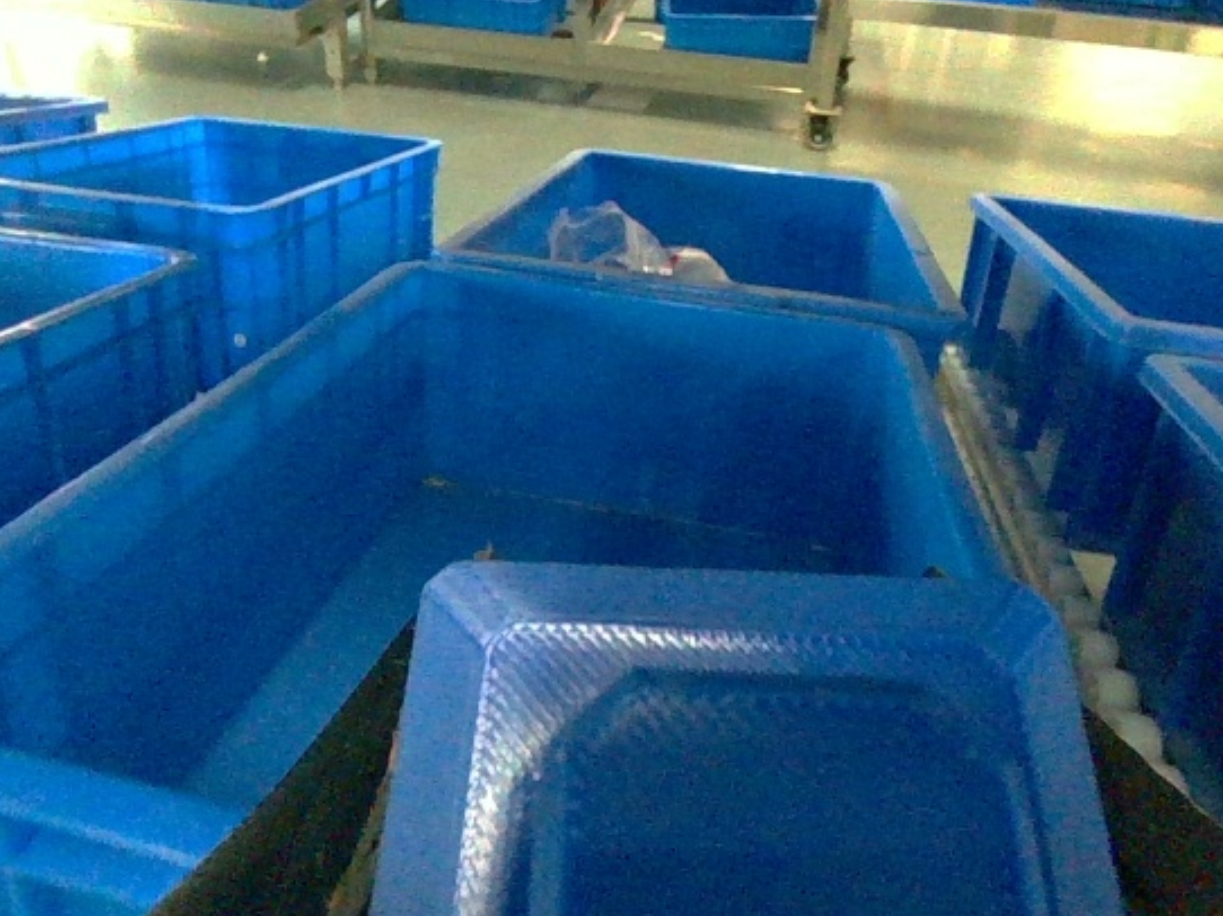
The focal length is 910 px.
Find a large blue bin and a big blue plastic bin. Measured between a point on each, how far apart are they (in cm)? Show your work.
Large blue bin: pixel (1217, 592), depth ≈ 42.8 cm
Big blue plastic bin: pixel (754, 784), depth ≈ 6.2 cm
Difference in the image plane ≈ 28.1 cm
Depth difference = 42.8 - 6.2 = 36.6 cm
Distance = sqrt(difference in the image plane^2 + depth difference^2) = sqrt(28.1^2 + 36.6^2) = 46.1 cm
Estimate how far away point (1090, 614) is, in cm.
58.1
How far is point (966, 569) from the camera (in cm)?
33.0
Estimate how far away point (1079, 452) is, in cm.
61.5
